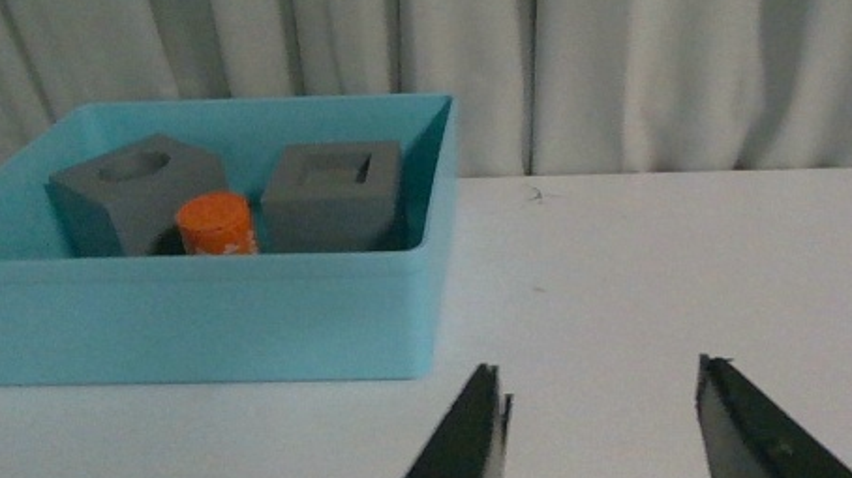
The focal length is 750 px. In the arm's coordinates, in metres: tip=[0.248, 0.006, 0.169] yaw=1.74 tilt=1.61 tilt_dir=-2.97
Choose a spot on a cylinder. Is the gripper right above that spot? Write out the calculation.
Cylinder: pixel (216, 225)
Going straight down, the gripper lands: below the image
Error right in the image ≈ -0.203 m
Error up in the image ≈ 0.344 m
Image right, in the arm's axes = (cos(yaw), sin(yaw)) = (cos(1.74), sin(1.74)) = (-0.168, 0.986)
Image up, in the arm's axes = (-sin(yaw), cos(yaw)) = (-0.986, -0.168)
Move = error right × image right + error up × image up = -0.203 × (-0.168, 0.986) + 0.344 × (-0.986, -0.168) = (-0.305, -0.258) m
Target = tip + move = (0.248, 0.006) + (-0.305, -0.258) = (-0.057, -0.252) m
Distance to move = √((-0.305)² + (-0.258)²) = 0.399 m
Lined up (within 0.02 m)? 0.399 ≥ 0.02, so no
